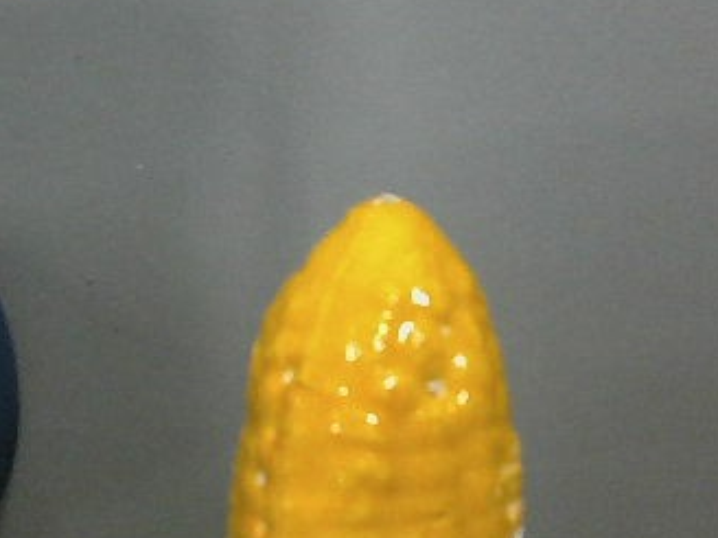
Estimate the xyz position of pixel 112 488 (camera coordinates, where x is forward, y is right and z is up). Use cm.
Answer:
(35.8, -8.7, -7.8)

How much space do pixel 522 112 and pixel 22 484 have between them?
0.722 feet

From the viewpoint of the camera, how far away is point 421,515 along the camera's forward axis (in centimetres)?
14.1

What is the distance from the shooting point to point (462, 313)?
0.15m

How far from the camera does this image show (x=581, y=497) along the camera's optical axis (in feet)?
1.20

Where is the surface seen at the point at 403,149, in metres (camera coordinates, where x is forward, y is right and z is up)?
(0.356, 0.016, 0.042)

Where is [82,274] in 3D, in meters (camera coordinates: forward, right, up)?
(0.354, -0.098, -0.002)

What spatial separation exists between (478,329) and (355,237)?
0.02 meters

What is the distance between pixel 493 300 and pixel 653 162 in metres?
0.07

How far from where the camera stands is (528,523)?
366mm

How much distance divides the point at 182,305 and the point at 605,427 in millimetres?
154

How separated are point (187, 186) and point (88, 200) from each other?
0.04m

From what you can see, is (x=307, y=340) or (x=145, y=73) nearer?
(x=307, y=340)

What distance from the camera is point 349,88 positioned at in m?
0.35

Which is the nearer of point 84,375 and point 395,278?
point 395,278

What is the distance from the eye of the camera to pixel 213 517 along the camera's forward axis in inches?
14.19

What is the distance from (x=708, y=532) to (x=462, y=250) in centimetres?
13.0

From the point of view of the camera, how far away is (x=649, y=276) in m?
0.36

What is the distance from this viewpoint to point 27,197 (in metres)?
0.35

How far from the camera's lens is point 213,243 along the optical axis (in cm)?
35.5

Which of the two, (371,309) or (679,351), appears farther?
(679,351)
